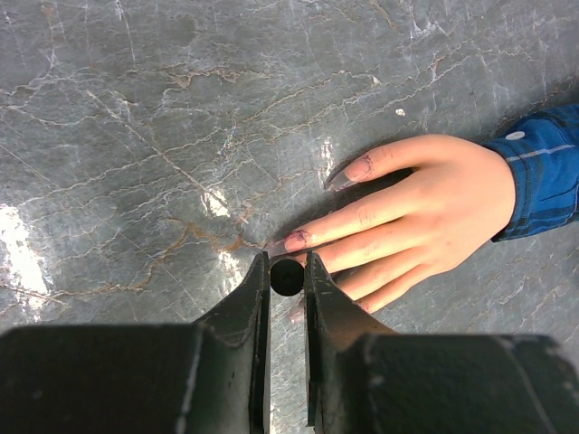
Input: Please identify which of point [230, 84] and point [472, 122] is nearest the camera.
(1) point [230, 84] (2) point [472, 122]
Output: 1
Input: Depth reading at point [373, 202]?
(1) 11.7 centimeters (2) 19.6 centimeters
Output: 2
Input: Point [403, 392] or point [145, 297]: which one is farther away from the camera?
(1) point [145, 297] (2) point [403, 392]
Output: 1
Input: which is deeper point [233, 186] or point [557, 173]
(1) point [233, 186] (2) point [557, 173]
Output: 2
